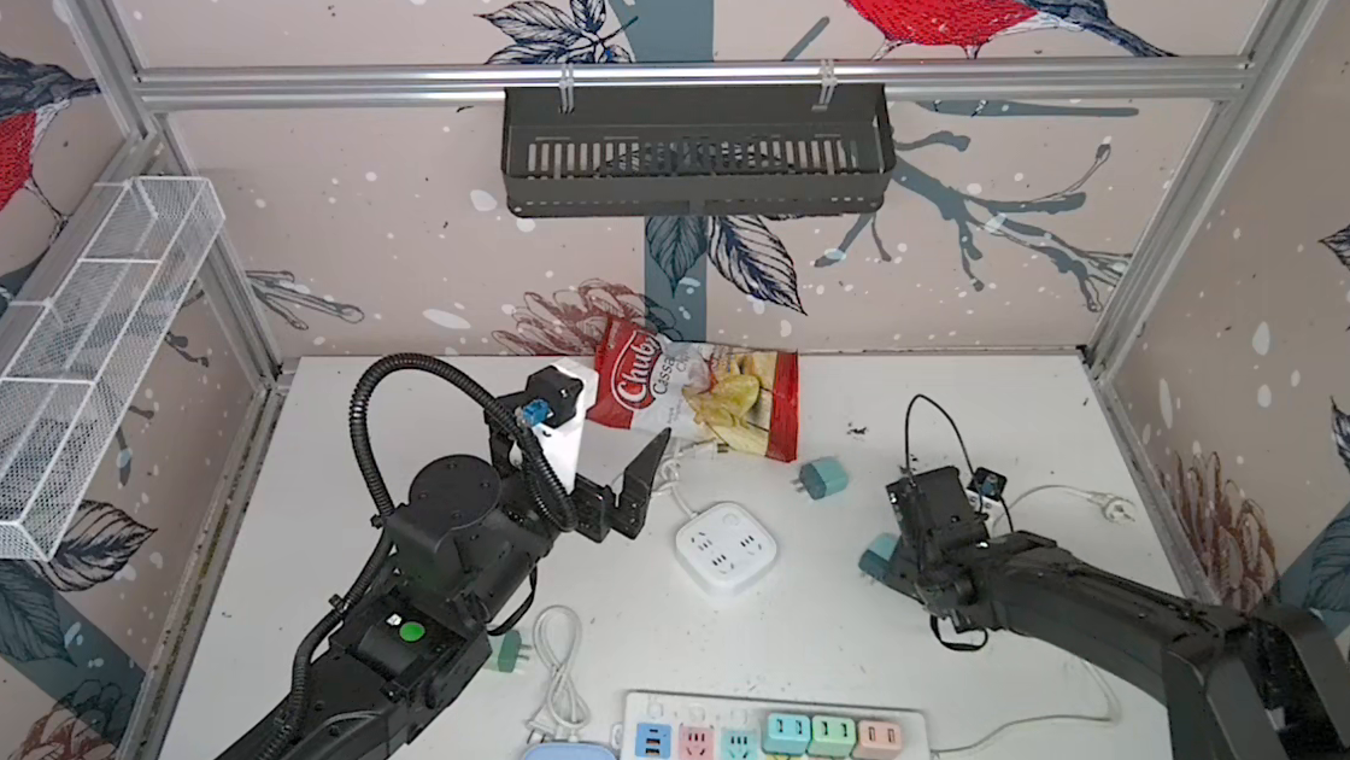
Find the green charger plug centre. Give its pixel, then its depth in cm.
(832, 737), 81.9 cm
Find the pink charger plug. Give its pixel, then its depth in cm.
(879, 740), 81.8 cm
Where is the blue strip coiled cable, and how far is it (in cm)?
(567, 707), 90.3 cm
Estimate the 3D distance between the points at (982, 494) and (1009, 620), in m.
0.22
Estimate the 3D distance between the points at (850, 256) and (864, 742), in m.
0.64
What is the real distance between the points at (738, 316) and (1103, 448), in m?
0.51
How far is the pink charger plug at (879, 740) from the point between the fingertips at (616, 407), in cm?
40.6
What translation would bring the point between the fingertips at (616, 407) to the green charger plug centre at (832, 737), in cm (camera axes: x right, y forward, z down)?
19.9, 10.7, 30.5
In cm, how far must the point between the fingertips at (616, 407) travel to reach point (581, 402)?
11.6
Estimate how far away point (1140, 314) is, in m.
1.18
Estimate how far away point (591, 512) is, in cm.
64.1
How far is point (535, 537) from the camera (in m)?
0.62
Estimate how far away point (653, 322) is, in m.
1.24
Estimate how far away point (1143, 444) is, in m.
1.19
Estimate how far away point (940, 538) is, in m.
0.75
